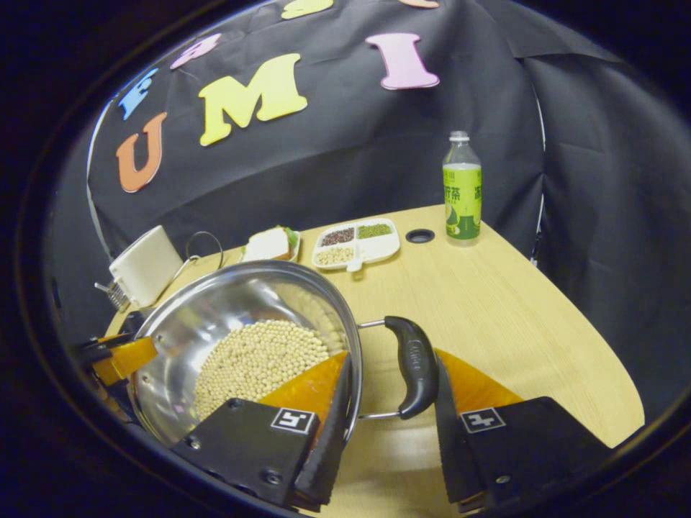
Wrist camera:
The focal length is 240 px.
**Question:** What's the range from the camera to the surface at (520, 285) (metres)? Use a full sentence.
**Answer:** The surface at (520, 285) has a depth from the camera of 0.234 metres.

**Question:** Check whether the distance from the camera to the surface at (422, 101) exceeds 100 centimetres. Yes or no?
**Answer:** no

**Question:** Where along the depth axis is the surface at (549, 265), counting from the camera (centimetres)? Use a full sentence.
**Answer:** The surface at (549, 265) lies at roughly 60.3 centimetres from the camera.

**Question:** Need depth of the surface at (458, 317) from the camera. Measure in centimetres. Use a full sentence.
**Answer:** The distance between the lens and the surface at (458, 317) is 23.0 centimetres.

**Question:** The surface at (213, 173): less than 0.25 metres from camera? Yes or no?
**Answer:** no

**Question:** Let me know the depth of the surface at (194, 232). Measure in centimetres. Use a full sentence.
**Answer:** The depth of the surface at (194, 232) is 70.1 centimetres.

